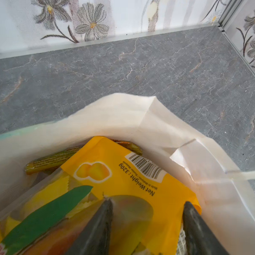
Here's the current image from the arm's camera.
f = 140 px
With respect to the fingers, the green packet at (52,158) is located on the left.
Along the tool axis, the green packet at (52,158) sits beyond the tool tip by 6.1 cm.
